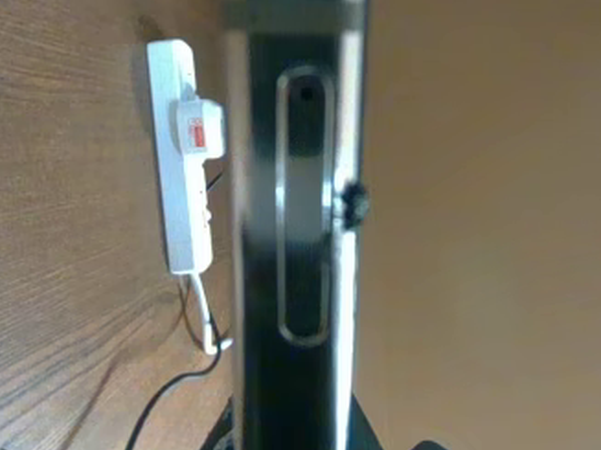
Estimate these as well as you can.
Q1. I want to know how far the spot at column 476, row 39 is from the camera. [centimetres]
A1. Somewhere near 86.2 centimetres.

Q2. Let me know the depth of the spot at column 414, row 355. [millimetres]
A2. It's about 942 millimetres away.

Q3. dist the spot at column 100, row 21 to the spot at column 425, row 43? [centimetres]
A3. Approximately 57.0 centimetres.

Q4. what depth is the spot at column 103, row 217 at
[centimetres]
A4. I'd estimate 41.0 centimetres.

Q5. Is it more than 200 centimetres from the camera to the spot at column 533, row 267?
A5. no

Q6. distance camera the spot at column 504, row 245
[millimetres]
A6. 897 millimetres from the camera.

